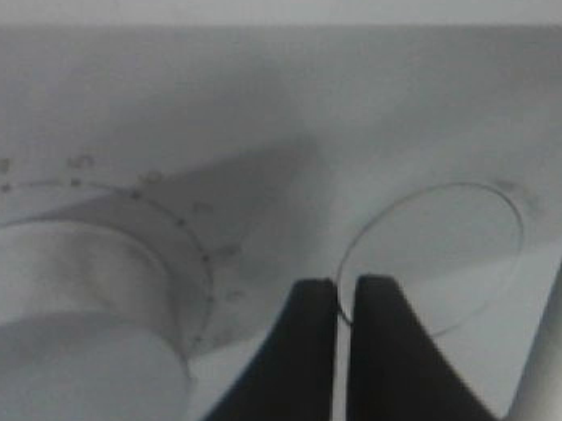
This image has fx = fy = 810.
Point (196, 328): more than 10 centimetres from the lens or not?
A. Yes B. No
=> A
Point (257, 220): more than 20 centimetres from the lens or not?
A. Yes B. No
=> B
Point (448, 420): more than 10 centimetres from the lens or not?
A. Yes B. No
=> B
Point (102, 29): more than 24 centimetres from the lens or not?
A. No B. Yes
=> A
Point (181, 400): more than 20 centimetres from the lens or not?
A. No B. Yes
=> A
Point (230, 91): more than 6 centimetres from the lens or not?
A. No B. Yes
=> B
